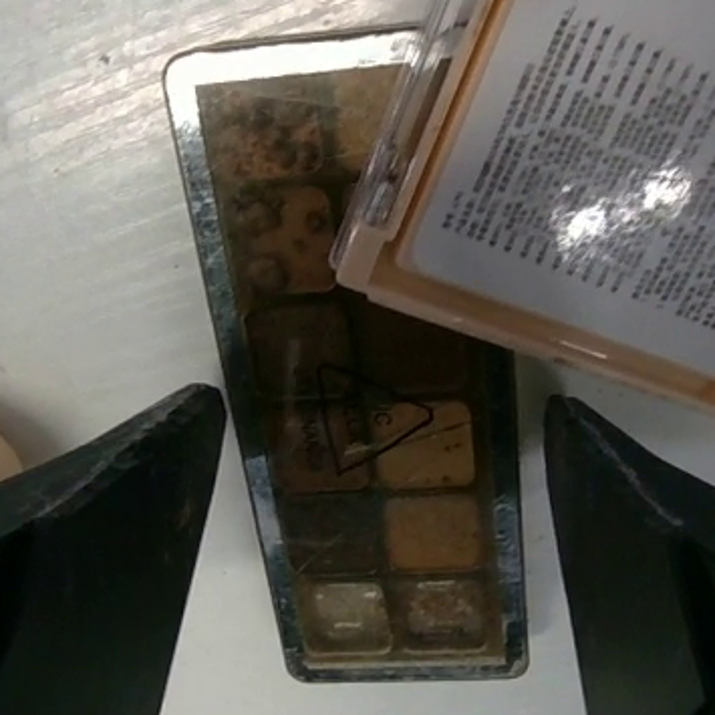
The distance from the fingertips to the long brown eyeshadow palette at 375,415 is 0.1 centimeters.
